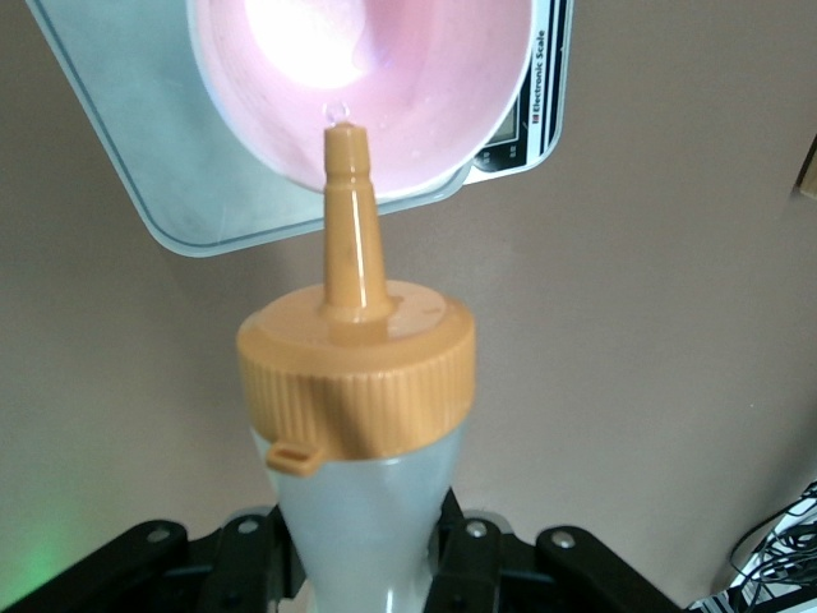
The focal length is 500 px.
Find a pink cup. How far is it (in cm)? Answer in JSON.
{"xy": [427, 73], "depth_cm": 15.8}
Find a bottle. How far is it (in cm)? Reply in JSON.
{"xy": [355, 360], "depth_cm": 9.2}
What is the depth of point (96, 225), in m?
0.23
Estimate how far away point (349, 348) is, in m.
0.09
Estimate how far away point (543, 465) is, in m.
0.49
